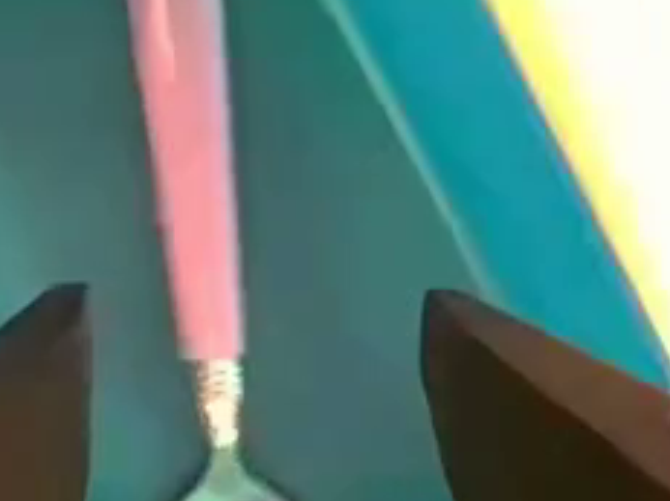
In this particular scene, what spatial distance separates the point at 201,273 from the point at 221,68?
1.73 inches

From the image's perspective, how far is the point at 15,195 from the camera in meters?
0.194

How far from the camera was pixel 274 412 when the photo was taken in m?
0.219

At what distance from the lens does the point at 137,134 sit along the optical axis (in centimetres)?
19.6

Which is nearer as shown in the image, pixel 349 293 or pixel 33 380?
pixel 33 380

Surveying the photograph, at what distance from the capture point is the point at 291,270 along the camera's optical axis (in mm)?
211

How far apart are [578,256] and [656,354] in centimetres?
3.1

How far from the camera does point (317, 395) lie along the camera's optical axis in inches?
8.65

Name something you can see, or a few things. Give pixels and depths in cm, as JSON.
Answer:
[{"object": "spoon", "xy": [189, 192], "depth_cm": 19.5}]

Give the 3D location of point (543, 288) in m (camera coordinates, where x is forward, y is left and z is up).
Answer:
(0.223, -0.046, -0.008)

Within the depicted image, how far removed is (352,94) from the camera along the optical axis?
0.203m

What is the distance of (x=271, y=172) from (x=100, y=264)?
0.140 ft

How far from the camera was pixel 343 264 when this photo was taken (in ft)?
0.698

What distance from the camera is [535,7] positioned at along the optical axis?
0.205m

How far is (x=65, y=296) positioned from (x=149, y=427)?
0.409ft

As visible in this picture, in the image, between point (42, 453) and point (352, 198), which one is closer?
point (42, 453)

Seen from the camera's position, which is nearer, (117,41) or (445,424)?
(445,424)

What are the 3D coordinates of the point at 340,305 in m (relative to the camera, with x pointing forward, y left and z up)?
(0.215, 0.000, -0.012)
